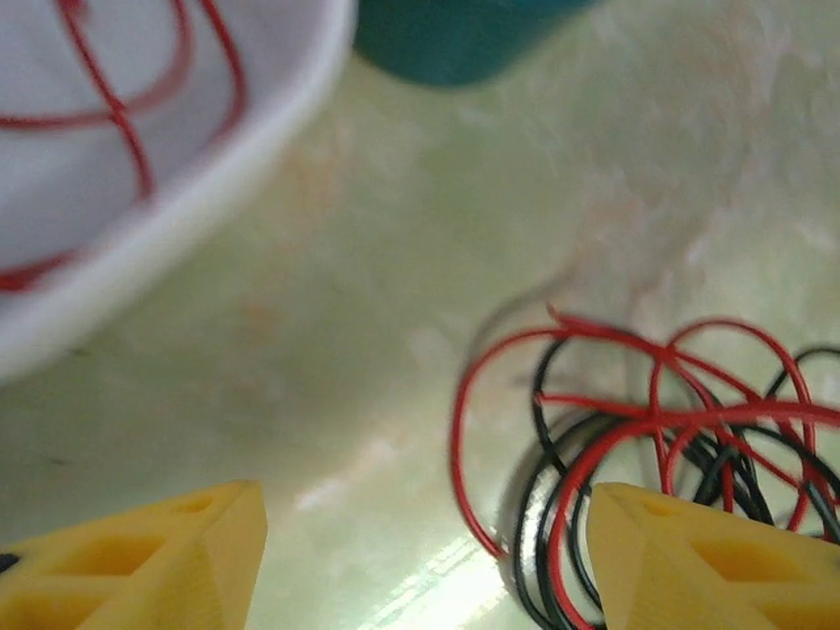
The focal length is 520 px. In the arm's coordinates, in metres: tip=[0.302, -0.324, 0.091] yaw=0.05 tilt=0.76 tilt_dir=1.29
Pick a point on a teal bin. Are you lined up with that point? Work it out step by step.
Teal bin: at (433, 42)
Going straight down, the gripper lands at: (360, 450)
Gap right in the image ≈ 0.011 m
Gap up in the image ≈ 0.120 m
Image right, in the arm's axes = (cos(yaw), sin(yaw)) = (cos(0.05), sin(0.05)) = (0.999, 0.050)
Image up, in the arm's axes = (-sin(yaw), cos(yaw)) = (-0.050, 0.999)
Move = gap right × image right + gap up × image up = 0.011 × (0.999, 0.050) + 0.120 × (-0.050, 0.999) = (0.005, 0.120) m
New position = tip + move = (0.302, -0.324) + (0.005, 0.120) = (0.307, -0.204) m
Distance to move = √(0.005² + 0.120²) = 0.120 m
Lined up (within 0.02 m)? 0.120 ≥ 0.02, so no
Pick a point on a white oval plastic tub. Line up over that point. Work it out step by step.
White oval plastic tub: at (229, 72)
Going straight down, the gripper lands at: (360, 450)
Gap right in the image ≈ -0.049 m
Gap up in the image ≈ 0.119 m
Image right, in the arm's axes = (cos(yaw), sin(yaw)) = (cos(0.05), sin(0.05)) = (0.999, 0.050)
Image up, in the arm's axes = (-sin(yaw), cos(yaw)) = (-0.050, 0.999)
Move = gap right × image right + gap up × image up = -0.049 × (0.999, 0.050) + 0.119 × (-0.050, 0.999) = (-0.055, 0.116) m
New position = tip + move = (0.302, -0.324) + (-0.055, 0.116) = (0.247, -0.208) m
Distance to move = √((-0.055)² + 0.116²) = 0.128 m
Already lined up (within 0.02 m)? 0.128 ≥ 0.02, so no
